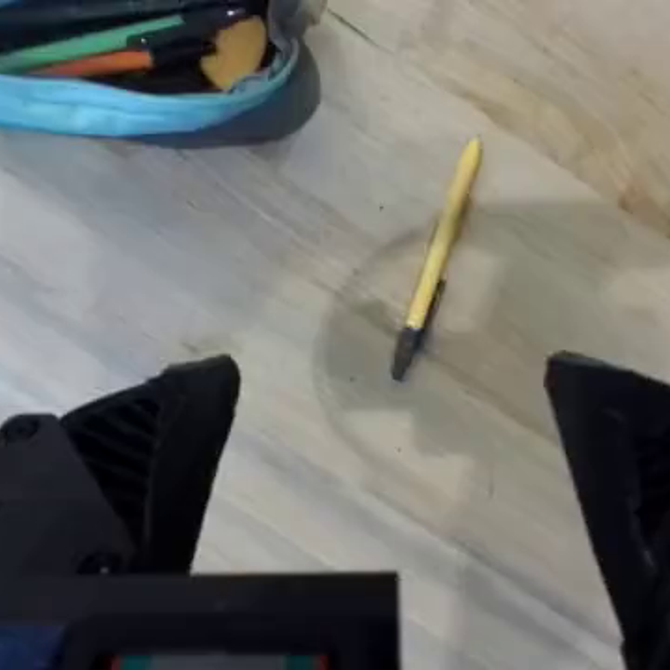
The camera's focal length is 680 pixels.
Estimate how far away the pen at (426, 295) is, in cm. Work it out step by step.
True span ≈ 14.8 cm
Endpoints: (398, 381), (478, 138)
Apparent span = √((478 − 398)² + (381 − 138)²) = 256 px
Depth = focal length × true span ÷ apparent span = 680 × 14.8 ÷ 256 = 39.3 cm
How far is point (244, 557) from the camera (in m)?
0.44
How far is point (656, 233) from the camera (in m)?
0.39
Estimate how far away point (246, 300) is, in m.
0.41
